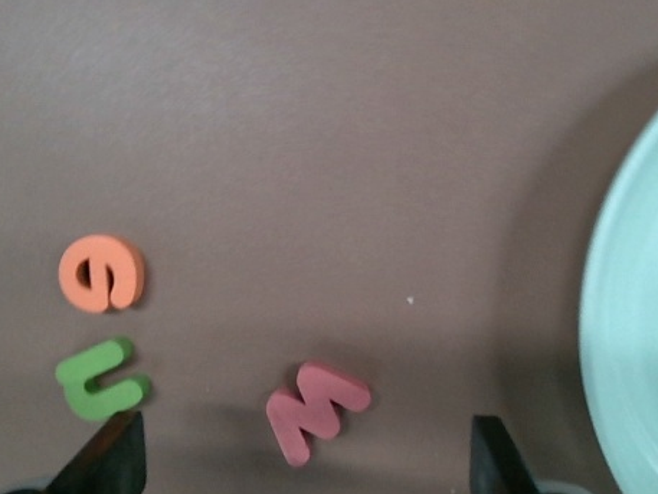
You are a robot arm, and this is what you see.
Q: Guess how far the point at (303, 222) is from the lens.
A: Somewhere near 7.6 inches.
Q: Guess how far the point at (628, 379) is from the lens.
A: Somewhere near 7.1 inches.
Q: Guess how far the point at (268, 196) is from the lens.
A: Somewhere near 7.5 inches.
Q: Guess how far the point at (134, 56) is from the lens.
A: Somewhere near 7.5 inches.
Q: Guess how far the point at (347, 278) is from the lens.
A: Somewhere near 7.6 inches.
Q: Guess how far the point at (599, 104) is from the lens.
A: Somewhere near 7.3 inches.
